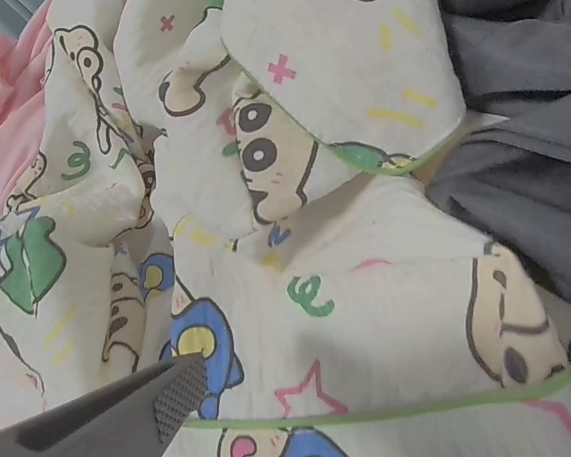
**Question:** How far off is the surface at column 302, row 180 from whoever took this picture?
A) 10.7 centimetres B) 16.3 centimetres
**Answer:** A

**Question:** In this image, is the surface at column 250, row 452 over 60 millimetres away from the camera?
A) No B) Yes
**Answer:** B

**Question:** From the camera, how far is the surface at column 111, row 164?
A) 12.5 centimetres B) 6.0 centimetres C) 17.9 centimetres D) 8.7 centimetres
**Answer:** C

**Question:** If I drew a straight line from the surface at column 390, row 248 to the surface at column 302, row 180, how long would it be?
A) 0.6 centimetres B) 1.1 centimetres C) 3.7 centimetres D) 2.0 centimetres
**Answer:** C

